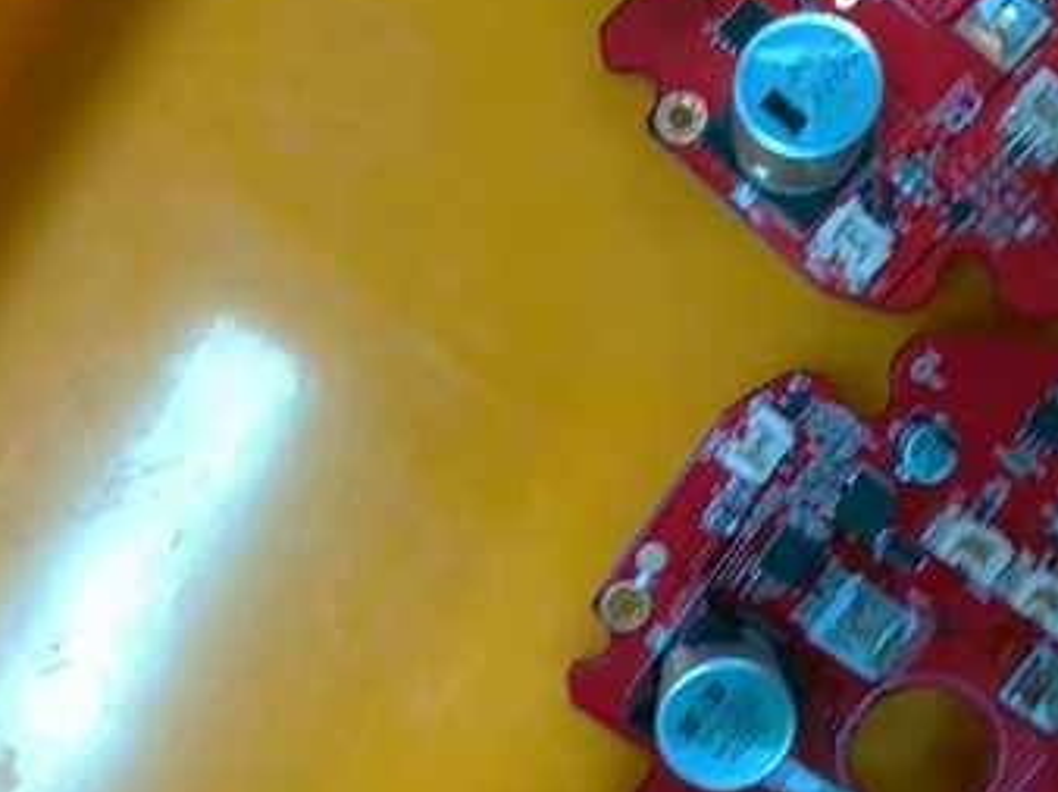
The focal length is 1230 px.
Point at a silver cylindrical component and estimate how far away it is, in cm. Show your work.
Location: (802, 98)
Endpoints: (807, 14), (807, 192)
Size in the image = 192 - 14 = 178 px
Physical size ~ 1.9 cm
Distance from the camera = focal length * physical size / size in the image = 1230 * 1.9 / 178 = 13.1 cm
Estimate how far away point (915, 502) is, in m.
0.148
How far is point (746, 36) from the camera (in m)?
0.146
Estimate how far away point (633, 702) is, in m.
0.152
